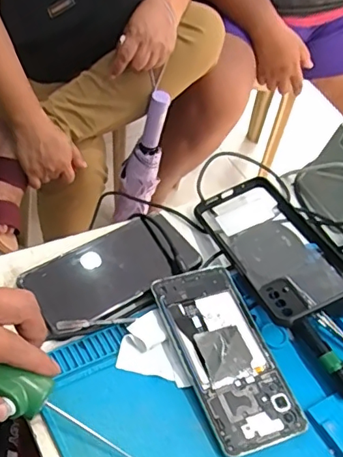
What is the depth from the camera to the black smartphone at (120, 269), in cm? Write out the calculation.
Opposite edges: (41, 315), (188, 242)
Real span across the line of sight: about 14.7 cm
Span in the image = sqrt((188 - 41)^2 + (315 - 242)^2) = 164 px
Focal length: about 510 px
Distance from the camera = focal length * real span / span in the image = 510 * 14.7 / 164 = 45.7 cm
